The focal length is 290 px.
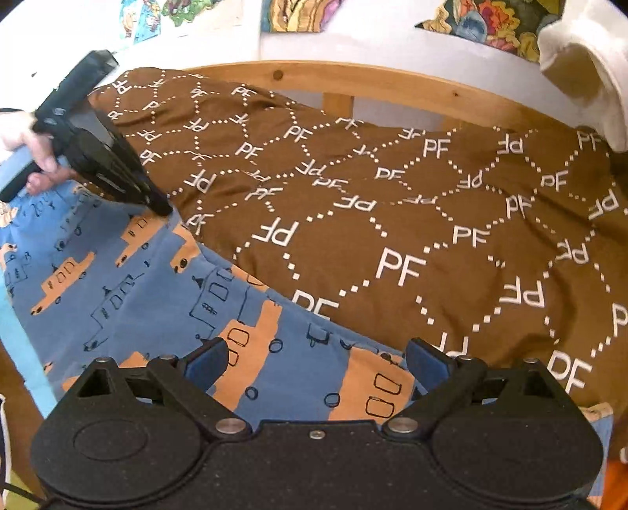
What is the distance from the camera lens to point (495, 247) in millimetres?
203

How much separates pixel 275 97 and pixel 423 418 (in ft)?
1.62

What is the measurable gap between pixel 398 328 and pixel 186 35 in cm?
74.1

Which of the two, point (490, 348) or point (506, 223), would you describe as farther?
point (506, 223)

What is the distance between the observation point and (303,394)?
16.3cm

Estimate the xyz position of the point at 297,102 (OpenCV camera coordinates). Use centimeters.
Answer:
(-3.4, -27.7, 42.6)

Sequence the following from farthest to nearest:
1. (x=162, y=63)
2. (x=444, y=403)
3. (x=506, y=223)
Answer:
(x=162, y=63)
(x=506, y=223)
(x=444, y=403)

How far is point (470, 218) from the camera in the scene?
0.764 ft

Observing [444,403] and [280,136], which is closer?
[444,403]

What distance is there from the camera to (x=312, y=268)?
218 millimetres

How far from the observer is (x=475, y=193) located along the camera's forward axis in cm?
25.8

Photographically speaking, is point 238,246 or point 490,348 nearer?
point 490,348

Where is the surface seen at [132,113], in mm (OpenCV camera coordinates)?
(-294, -250, 346)

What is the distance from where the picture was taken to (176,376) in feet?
0.24

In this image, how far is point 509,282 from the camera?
6.66 inches

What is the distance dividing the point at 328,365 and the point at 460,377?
0.11 m

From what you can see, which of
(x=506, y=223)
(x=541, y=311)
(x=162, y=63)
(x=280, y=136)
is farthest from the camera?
(x=162, y=63)

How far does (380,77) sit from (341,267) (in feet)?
1.06

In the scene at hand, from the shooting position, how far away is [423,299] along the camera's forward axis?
192mm

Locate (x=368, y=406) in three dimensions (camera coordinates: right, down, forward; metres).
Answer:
(0.029, 0.077, 0.153)

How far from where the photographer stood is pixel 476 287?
0.18 metres

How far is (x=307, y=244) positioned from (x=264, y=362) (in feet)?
0.31

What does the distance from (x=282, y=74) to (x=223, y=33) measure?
0.745 feet
